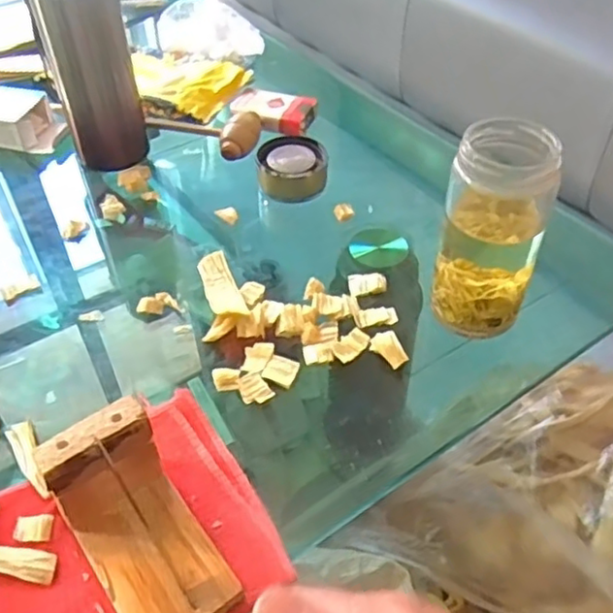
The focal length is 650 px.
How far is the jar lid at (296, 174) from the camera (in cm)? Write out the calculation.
Edges: (257, 169), (327, 169)
Actual span ≈ 6.8 cm
Span in the image = 327 - 257 = 70 px
Distance from the camera = focal length · actual span / span in the image = 650 · 6.8 / 70 = 63.1 cm
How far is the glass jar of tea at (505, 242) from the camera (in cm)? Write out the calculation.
Edges: (519, 119), (465, 336)
Actual span ≈ 15.9 cm
Span in the image = √((519 - 465)² + (336 - 119)²) = 224 px
Distance from the camera = focal length · actual span / span in the image = 650 · 15.9 / 224 = 46.1 cm
